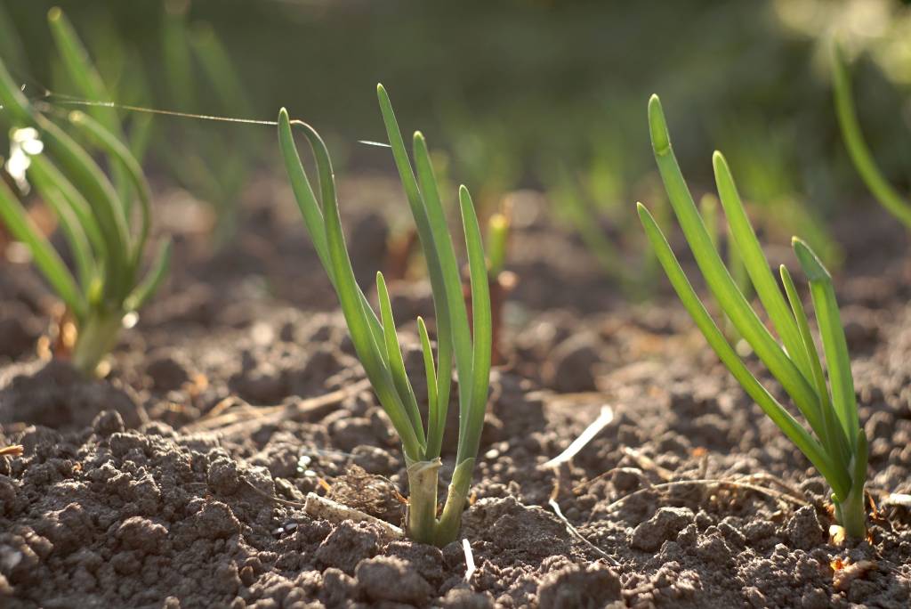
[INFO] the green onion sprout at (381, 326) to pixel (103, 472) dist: 11 centimeters
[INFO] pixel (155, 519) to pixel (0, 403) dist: 12 centimeters
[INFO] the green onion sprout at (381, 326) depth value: 44 centimeters
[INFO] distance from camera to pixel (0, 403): 53 centimeters
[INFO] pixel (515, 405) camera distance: 57 centimeters
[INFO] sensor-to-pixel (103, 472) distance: 45 centimeters
